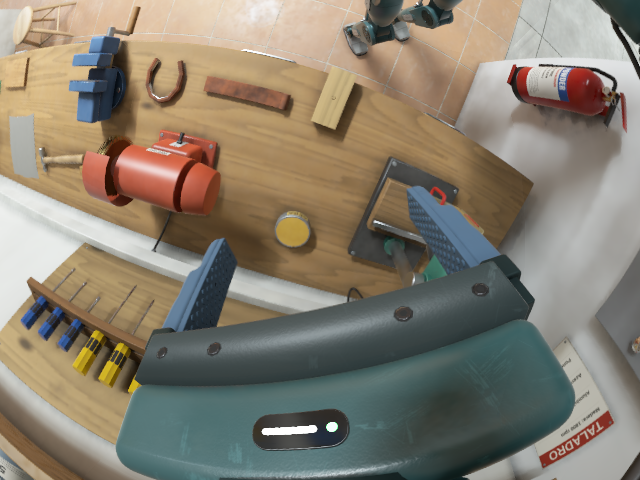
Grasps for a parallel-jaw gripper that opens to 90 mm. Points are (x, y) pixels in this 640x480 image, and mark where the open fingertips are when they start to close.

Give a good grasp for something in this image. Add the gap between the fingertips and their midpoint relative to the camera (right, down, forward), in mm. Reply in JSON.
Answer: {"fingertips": [[317, 91], [348, 103]], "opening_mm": 80, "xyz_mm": [31, -335, 552]}

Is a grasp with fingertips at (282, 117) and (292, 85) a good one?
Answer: No

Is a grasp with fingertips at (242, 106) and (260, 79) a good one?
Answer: Yes

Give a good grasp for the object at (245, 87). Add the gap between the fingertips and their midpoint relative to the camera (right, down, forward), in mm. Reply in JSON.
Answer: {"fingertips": [[241, 104], [248, 79]], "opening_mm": 65, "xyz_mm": [-181, -360, 545]}

